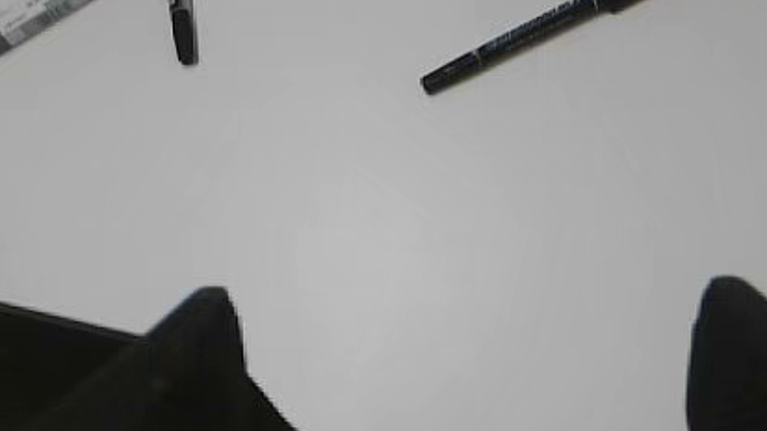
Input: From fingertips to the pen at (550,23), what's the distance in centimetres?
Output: 31.2 centimetres
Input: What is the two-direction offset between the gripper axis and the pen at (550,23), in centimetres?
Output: right 4.3 centimetres, down 4.1 centimetres
